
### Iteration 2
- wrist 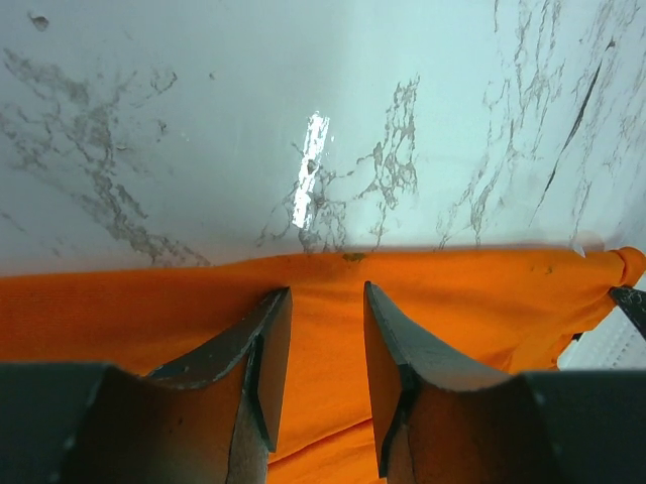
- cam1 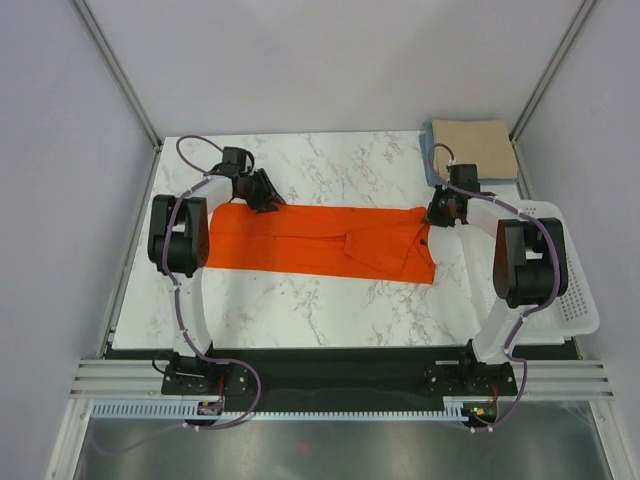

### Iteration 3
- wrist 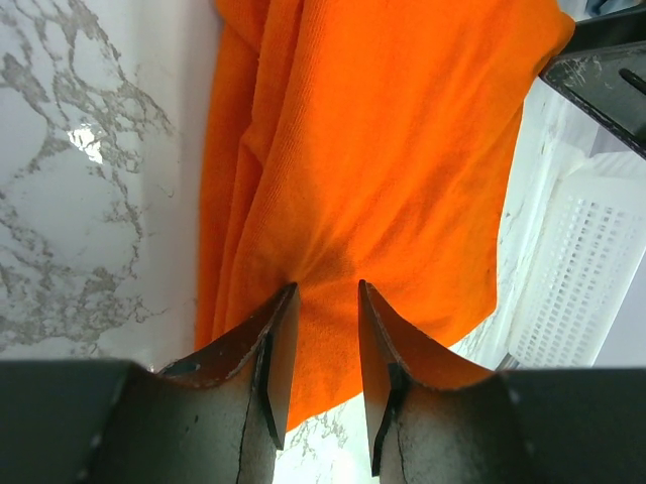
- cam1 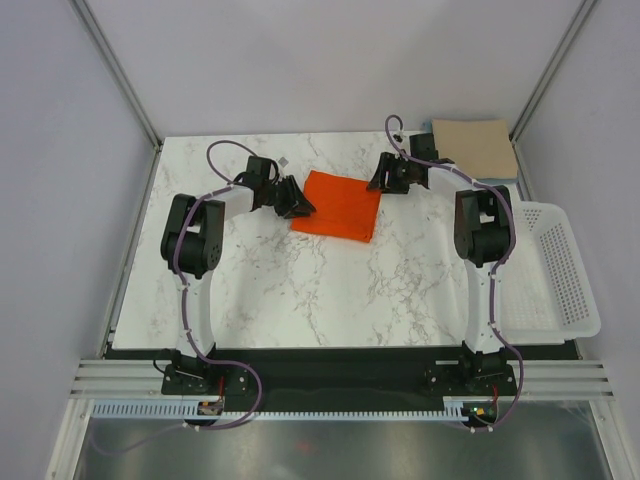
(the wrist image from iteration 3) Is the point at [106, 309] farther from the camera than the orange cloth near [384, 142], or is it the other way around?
orange cloth near [384, 142]
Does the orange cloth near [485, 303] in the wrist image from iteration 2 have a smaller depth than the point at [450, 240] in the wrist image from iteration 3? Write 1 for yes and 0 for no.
0
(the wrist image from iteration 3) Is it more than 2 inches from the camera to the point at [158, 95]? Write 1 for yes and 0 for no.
1
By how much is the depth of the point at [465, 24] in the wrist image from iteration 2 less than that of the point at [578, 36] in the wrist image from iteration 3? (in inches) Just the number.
3.0
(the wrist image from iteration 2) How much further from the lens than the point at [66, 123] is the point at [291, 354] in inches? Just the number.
3.0
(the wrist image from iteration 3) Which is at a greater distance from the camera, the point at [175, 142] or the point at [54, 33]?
point at [175, 142]
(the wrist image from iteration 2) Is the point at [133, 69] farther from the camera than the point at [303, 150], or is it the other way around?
point at [303, 150]
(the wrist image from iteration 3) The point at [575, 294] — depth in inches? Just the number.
18.8
